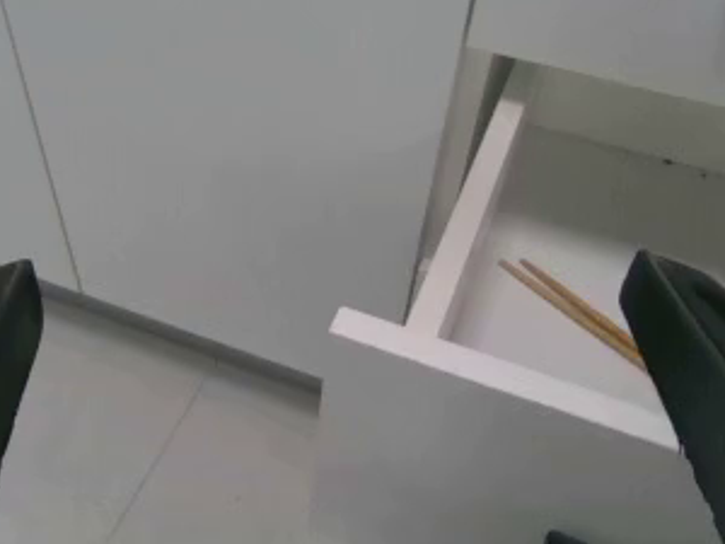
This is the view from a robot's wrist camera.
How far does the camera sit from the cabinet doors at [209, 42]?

About 58.0 centimeters from the camera.

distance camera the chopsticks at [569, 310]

59.8 centimeters.

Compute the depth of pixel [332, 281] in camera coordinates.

Looks like 71.2 centimeters.

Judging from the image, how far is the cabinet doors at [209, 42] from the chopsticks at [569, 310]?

roughly 32.2 centimeters

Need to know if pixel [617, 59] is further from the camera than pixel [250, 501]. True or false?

false

